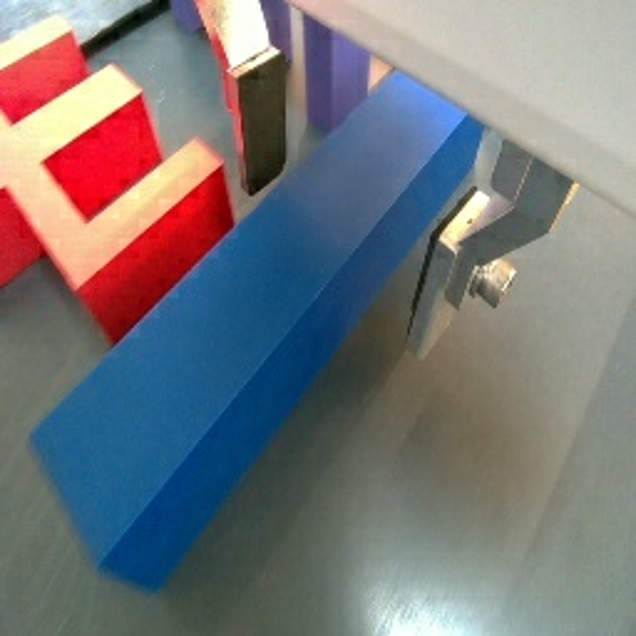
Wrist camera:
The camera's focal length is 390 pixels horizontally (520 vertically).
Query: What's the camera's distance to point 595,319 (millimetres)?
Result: 157 millimeters
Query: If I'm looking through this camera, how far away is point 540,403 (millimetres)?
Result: 142 millimeters
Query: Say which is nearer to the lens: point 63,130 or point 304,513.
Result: point 304,513
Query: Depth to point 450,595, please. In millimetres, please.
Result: 117 millimeters
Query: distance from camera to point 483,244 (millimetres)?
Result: 105 millimeters
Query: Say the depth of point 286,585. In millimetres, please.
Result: 119 millimeters
